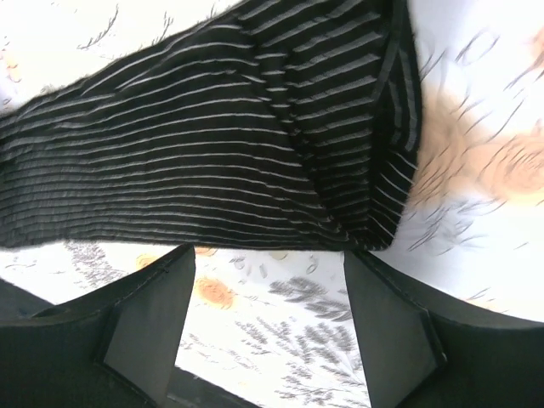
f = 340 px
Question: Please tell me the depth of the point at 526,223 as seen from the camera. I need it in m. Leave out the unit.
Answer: 0.116

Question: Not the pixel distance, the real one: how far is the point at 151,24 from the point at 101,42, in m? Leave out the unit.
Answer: 0.030

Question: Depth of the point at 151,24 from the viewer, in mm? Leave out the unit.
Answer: 130

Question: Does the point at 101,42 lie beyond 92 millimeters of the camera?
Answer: Yes.

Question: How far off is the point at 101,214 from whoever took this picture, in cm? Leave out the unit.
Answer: 19.2

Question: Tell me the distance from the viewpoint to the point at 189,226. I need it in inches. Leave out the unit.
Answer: 6.7

